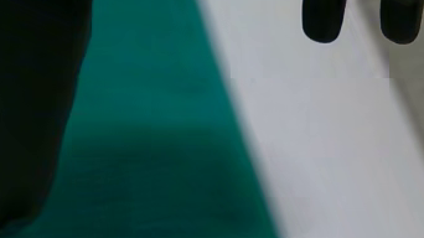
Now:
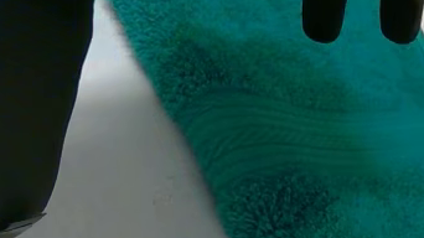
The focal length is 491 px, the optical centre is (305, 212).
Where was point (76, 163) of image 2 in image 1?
out of view
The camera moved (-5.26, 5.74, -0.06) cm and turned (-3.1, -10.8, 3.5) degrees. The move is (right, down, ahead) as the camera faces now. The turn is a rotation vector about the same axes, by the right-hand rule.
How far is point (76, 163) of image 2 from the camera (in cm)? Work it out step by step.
In image 1: out of view, so can't triangulate
Depth by eye ≈ 15.0 cm
